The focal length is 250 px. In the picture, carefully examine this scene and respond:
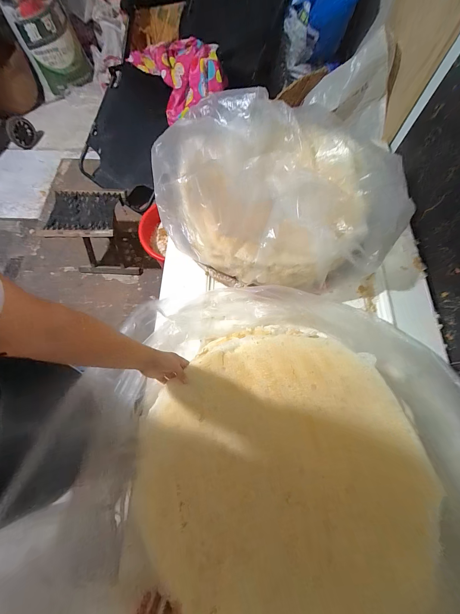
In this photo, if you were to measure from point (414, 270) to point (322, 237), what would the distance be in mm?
336

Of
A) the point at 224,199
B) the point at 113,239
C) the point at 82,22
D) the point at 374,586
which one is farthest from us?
the point at 82,22

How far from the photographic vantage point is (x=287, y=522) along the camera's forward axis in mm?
465

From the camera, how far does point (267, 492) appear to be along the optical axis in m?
0.48

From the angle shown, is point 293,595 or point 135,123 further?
point 135,123

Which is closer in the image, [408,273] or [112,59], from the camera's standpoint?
[408,273]

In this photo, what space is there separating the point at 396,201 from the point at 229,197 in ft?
1.42

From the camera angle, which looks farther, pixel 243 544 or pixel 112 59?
pixel 112 59

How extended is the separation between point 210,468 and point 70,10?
2.46m

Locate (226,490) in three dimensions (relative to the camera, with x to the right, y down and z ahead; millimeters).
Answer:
(-7, 356, 486)

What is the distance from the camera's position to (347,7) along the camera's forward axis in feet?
3.52

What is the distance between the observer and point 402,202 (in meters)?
0.64

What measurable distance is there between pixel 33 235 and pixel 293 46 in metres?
1.64

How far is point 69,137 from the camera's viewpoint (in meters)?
1.52

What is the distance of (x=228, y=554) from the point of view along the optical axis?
0.45 m

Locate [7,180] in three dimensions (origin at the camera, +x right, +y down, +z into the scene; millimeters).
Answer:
(-1340, -759, 1505)

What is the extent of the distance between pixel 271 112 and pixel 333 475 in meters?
0.91

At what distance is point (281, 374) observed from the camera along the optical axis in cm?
53.2

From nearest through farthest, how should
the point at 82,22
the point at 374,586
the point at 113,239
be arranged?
1. the point at 374,586
2. the point at 113,239
3. the point at 82,22

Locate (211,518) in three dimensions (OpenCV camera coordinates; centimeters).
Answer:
(-3.5, 39.8, 47.0)

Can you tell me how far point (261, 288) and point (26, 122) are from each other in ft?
6.04

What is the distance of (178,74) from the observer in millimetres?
1160

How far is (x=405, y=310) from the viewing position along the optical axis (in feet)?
2.56
